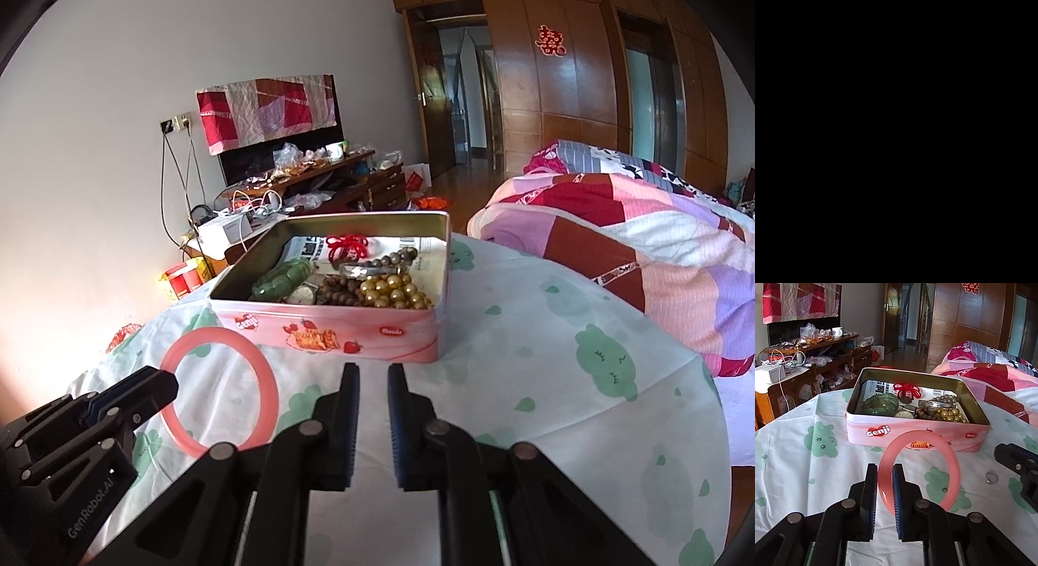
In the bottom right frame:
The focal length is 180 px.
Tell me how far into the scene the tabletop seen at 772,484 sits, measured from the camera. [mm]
around 145 mm
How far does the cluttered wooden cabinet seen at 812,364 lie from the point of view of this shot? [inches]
around 43.1 in
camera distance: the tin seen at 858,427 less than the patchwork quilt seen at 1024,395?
yes
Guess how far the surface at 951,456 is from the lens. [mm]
around 151 mm
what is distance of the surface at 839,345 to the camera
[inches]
around 61.0 in
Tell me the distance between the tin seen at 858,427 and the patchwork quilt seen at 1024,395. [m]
around 0.693 m
